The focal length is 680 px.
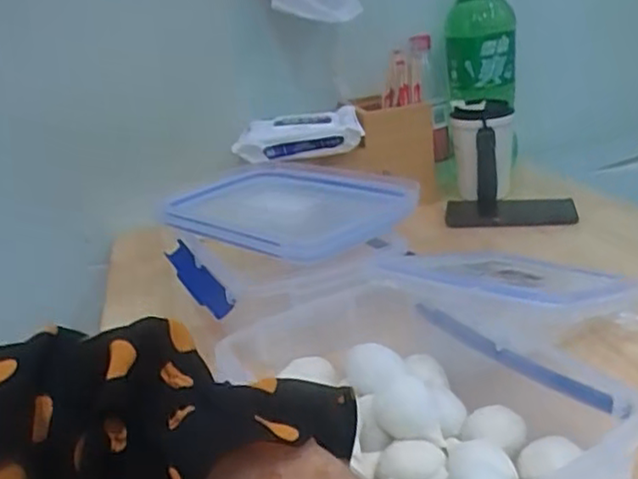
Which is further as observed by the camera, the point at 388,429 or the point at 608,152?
the point at 608,152

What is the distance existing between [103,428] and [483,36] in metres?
0.843

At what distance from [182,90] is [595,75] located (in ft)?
2.483

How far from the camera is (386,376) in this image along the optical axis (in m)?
0.479

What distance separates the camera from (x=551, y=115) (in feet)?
3.597

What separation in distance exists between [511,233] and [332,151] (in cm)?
25.0

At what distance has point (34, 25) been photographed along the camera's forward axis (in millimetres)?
575

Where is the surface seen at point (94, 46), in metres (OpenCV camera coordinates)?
(-0.182, -0.157, 0.550)

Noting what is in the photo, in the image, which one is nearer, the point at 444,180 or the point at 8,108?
the point at 8,108

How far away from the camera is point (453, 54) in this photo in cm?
92.7

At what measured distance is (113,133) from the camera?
73.2cm

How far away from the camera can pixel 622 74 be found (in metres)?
1.122

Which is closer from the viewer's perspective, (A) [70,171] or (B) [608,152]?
(A) [70,171]

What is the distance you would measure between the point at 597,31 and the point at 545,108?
138mm

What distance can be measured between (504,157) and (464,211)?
0.100 metres

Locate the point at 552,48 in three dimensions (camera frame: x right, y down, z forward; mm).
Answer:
(354, -288, 1023)

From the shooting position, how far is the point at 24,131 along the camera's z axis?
2.548ft

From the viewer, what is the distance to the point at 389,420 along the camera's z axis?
45.2 cm

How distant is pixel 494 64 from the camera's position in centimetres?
96.0

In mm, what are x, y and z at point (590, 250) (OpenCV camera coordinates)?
(314, 12, 782)

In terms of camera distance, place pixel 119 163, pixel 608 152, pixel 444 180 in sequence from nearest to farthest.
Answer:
pixel 119 163 < pixel 444 180 < pixel 608 152

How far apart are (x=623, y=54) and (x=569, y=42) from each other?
5.39 inches

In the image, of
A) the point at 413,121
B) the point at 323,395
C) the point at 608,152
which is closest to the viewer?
the point at 323,395
